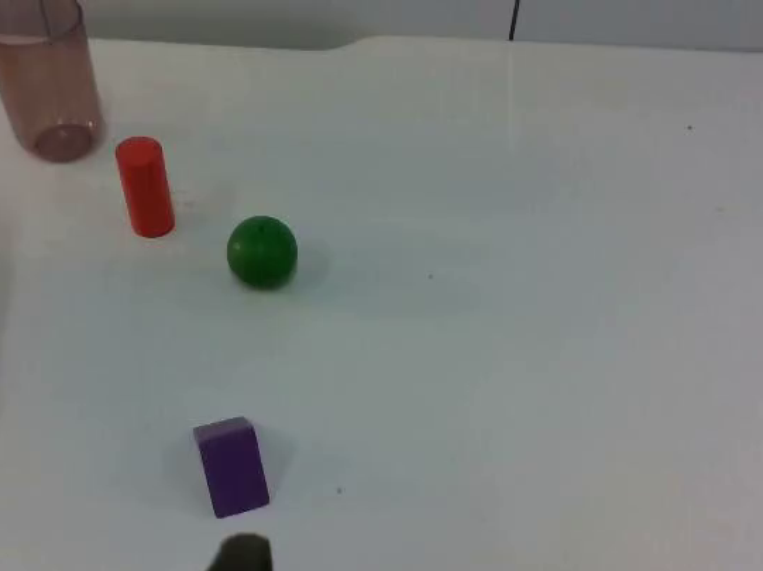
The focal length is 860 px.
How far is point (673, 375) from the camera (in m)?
0.490
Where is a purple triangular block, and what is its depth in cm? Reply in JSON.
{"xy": [234, 467], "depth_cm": 42.8}
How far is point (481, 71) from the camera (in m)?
0.695
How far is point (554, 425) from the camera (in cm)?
46.8
